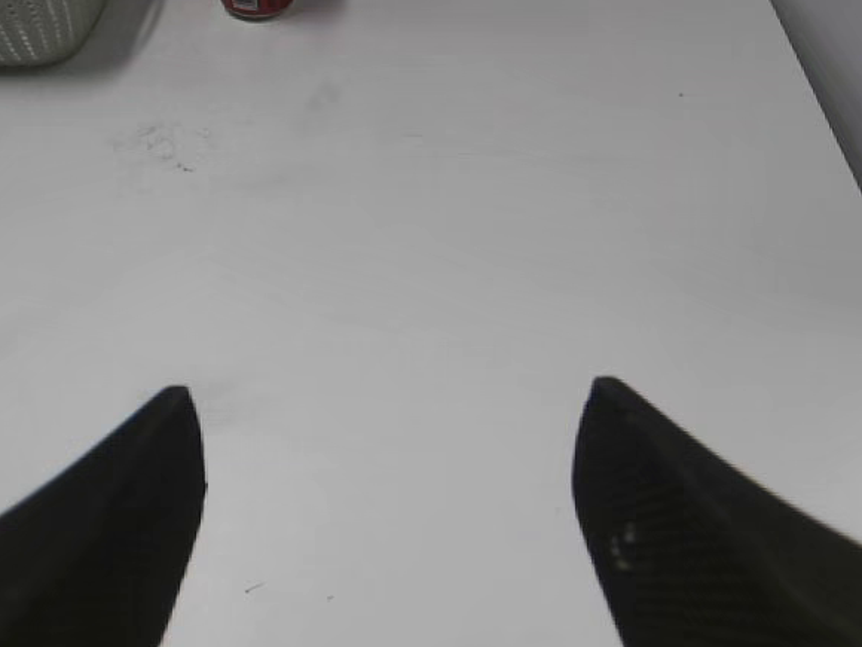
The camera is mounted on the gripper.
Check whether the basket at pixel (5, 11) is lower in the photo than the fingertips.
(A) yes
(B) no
(B)
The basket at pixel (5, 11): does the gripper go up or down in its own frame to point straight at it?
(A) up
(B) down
(A)
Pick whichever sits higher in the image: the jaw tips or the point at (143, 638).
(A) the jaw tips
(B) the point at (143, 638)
(A)
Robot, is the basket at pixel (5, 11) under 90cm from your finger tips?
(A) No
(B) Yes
(B)
